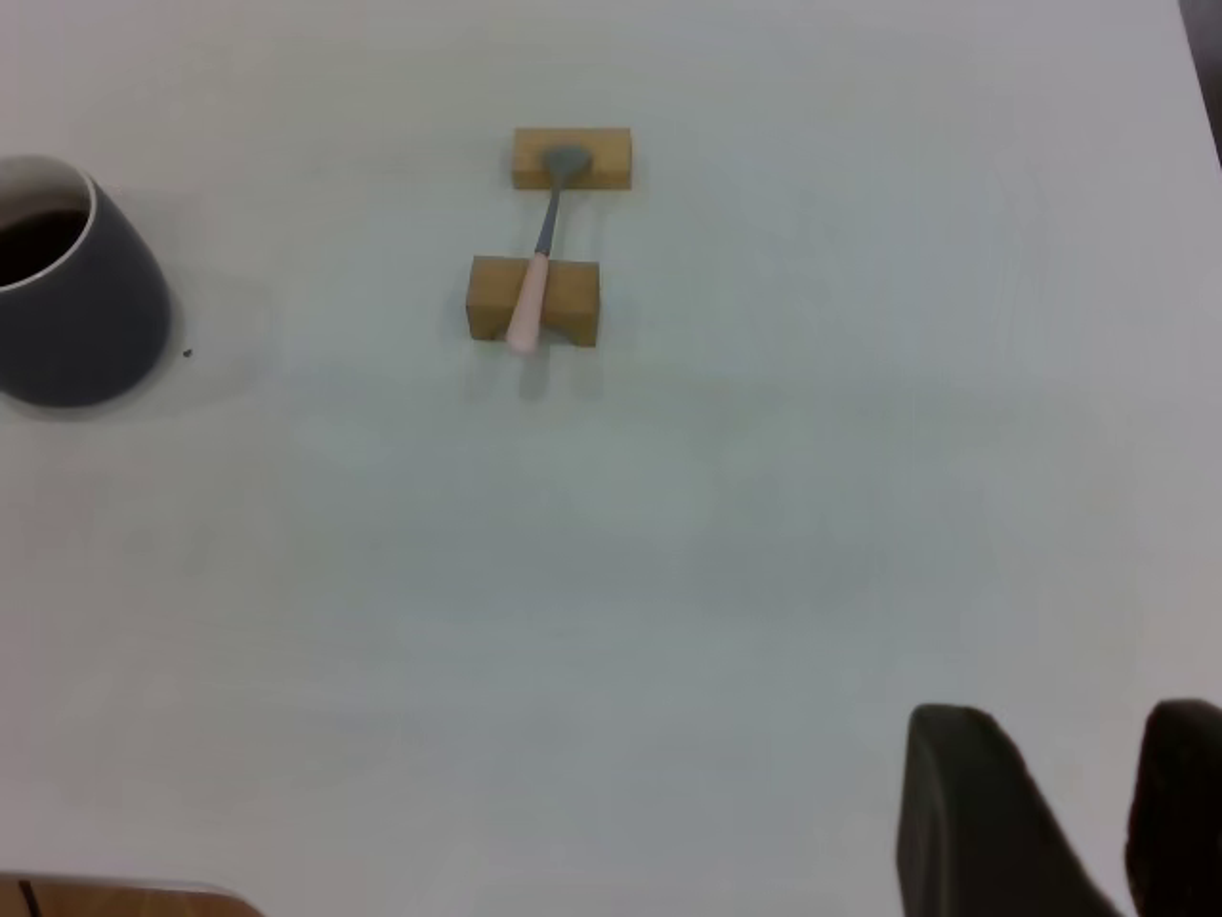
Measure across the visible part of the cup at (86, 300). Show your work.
Actual size: about 10.6 cm
Edge pixels: (86, 176), (86, 405)
Size in the image = 405 - 176 = 229 px
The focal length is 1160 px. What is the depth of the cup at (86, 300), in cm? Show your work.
Depth = focal length * actual size / size in the image = 1160 * 10.6 / 229 = 53.7 cm
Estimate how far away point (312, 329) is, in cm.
58.0
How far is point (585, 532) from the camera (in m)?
0.524
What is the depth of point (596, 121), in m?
0.655
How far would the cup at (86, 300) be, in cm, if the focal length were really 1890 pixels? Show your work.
Depth = focal length * actual size / size in the image = 1890 * 10.6 / 229 = 87.5 cm
